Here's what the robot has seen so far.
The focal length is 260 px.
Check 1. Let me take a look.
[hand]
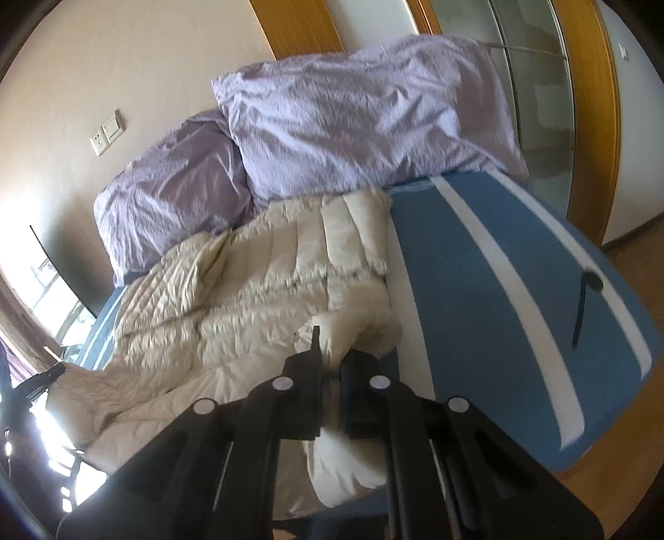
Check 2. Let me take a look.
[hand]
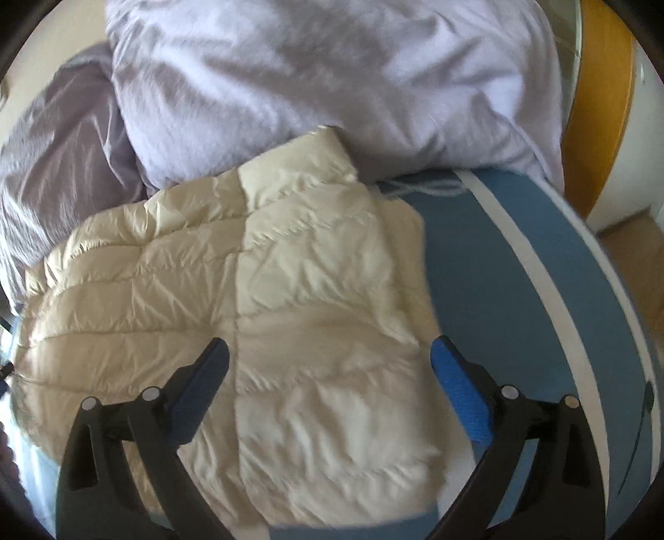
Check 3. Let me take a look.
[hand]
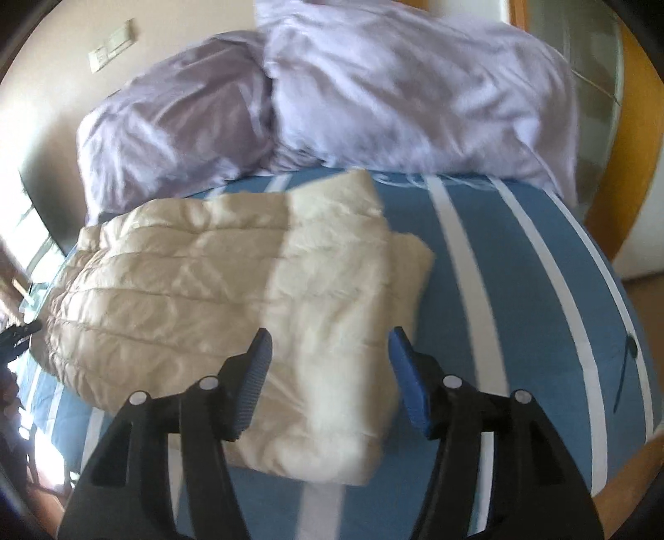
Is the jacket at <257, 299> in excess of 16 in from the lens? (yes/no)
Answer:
no
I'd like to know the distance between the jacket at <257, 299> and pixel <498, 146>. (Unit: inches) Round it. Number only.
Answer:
17
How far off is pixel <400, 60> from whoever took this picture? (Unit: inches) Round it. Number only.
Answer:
10
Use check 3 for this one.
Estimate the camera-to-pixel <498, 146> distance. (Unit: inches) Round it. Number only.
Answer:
12
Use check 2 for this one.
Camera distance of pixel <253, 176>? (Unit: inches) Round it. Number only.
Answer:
8
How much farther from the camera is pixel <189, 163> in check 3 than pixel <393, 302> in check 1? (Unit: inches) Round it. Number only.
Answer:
4
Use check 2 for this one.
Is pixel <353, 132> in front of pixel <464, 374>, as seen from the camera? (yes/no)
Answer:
no
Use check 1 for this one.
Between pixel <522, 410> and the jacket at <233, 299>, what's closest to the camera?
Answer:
pixel <522, 410>
